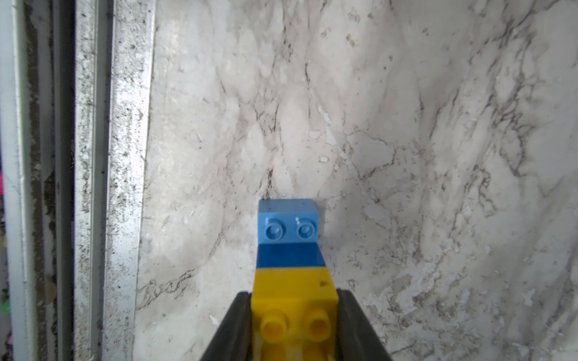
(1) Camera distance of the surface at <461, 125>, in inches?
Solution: 5.4 in
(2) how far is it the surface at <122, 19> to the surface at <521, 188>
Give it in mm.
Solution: 259 mm
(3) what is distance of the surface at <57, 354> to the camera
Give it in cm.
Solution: 16.0 cm
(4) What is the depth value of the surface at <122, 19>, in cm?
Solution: 12.2 cm
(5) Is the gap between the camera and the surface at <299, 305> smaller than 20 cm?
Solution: Yes
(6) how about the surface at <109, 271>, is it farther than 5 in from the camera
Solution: Yes
